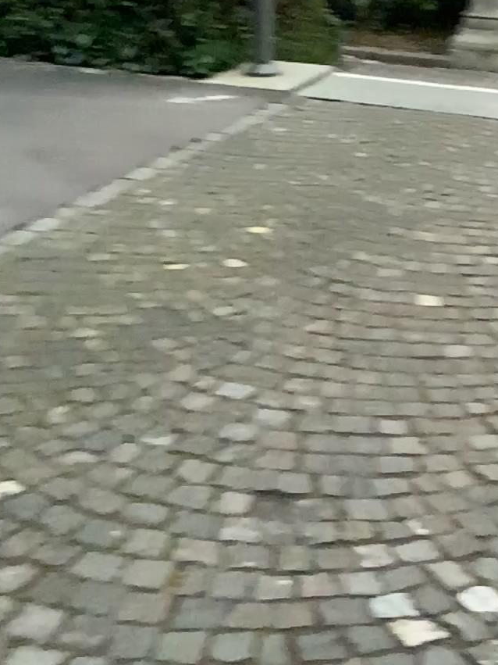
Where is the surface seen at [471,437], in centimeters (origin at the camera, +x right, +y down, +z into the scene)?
(57, 27, 322)

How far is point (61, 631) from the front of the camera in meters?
2.47

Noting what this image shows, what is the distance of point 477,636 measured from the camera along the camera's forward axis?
8.09ft

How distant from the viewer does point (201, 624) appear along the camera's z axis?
98.3 inches

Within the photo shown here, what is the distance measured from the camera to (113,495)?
2.93 meters

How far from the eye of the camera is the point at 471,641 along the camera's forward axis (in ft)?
8.04

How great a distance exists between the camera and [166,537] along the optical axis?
278 centimetres

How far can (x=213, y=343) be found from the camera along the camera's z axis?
3.75 metres

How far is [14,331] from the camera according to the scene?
3795 millimetres

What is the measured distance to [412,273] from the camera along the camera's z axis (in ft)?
14.1
